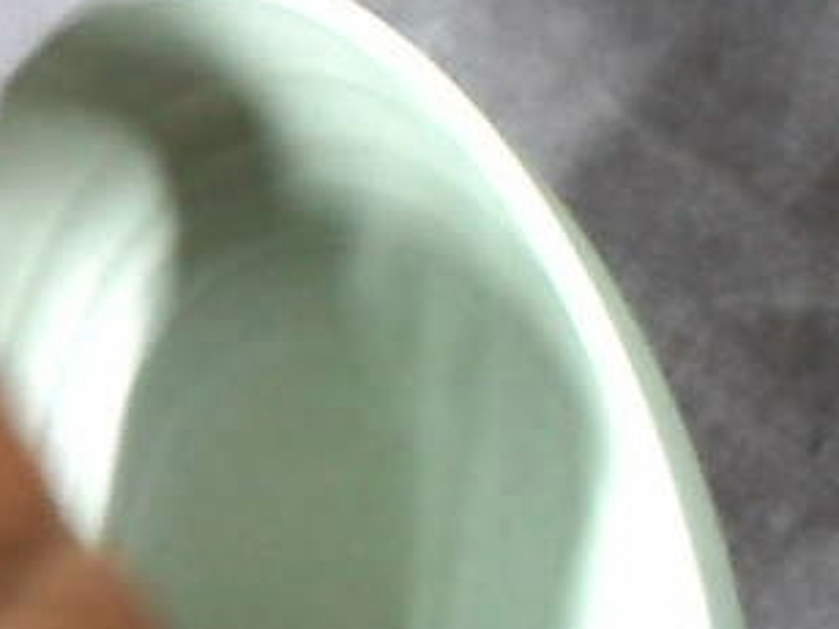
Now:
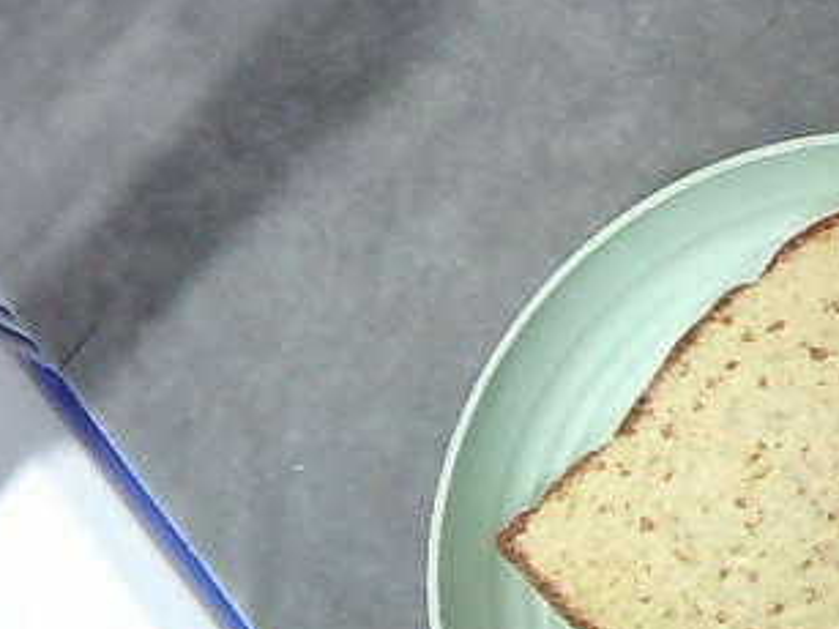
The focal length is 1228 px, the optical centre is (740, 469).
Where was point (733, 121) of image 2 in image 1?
[566, 28]
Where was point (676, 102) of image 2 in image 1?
[495, 6]
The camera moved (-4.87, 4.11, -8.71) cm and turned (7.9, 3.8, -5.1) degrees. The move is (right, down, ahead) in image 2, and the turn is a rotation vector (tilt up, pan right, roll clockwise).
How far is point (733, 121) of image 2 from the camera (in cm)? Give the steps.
Match in image 1: (566, 28)
Lens distortion: small
Without the rotation = (566, 28) rotated by (-7.9, -3.8, 5.1) degrees = (522, 191)
Parallax in x = 522 - 733 = -211 px
Pixels from centre = 522 - 740 = -218 px
Depth = (focal length × move right - pixels from centre × move ahead) / parallax = (1228 × (-4.87) - (-218) × (-8.71)) / (-211) = (-5980.36 - 1898.78) / (-211) = -7879.14 / (-211) = 37.3 cm
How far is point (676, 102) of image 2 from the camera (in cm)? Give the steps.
Match in image 1: (495, 6)
Lens distortion: small
Without the rotation = (495, 6) rotated by (-7.9, -3.8, 5.1) degrees = (455, 163)
Parallax in x = 455 - 676 = -221 px
Pixels from centre = 455 - 740 = -285 px
Depth = (focal length × move right - pixels from centre × move ahead) / parallax = (1228 × (-4.87) - (-285) × (-8.71)) / (-221) = (-5980.36 - 2482.35) / (-221) = -8462.71 / (-221) = 38.3 cm
